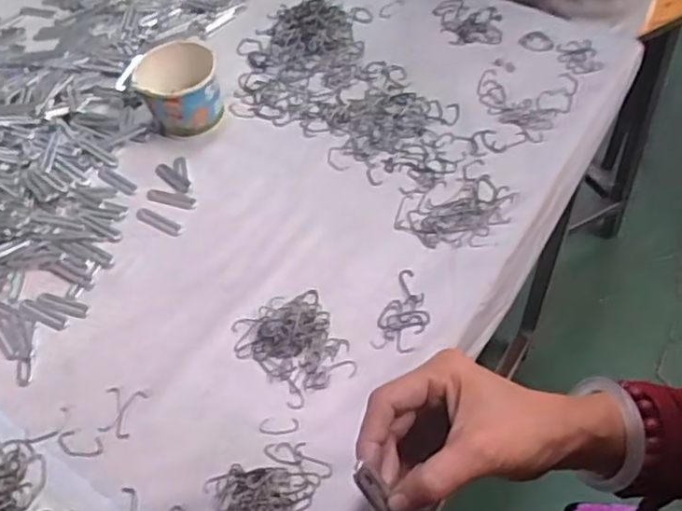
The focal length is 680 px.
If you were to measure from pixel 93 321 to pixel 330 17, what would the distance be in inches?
19.64

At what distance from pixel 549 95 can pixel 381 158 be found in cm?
22.3

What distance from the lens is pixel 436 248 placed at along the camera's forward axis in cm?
66.9

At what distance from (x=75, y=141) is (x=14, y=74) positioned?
0.499ft

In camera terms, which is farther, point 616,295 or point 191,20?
point 616,295

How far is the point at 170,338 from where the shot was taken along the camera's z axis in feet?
2.048

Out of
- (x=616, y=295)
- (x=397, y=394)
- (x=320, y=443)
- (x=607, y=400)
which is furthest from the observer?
(x=616, y=295)

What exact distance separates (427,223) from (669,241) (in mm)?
1256

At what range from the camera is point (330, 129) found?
30.62 inches

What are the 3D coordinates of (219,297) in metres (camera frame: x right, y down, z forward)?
(-0.115, 0.040, 0.645)

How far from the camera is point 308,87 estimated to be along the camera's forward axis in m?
0.826

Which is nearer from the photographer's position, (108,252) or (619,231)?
(108,252)

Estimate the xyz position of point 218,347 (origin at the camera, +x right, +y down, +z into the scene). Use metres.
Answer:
(-0.111, 0.083, 0.616)

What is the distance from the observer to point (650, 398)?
15.07 inches

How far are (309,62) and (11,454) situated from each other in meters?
0.546

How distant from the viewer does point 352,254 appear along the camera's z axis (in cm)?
66.7

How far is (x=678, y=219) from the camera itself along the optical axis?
5.671 feet

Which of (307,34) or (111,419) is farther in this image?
(307,34)

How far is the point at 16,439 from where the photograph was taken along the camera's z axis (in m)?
0.576

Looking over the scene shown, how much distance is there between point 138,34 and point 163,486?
0.597 metres

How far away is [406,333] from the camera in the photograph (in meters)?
0.613

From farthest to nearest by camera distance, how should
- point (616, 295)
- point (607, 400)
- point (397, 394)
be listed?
point (616, 295) > point (607, 400) > point (397, 394)

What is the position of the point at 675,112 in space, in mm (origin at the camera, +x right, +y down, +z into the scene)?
(839, -360, 1714)
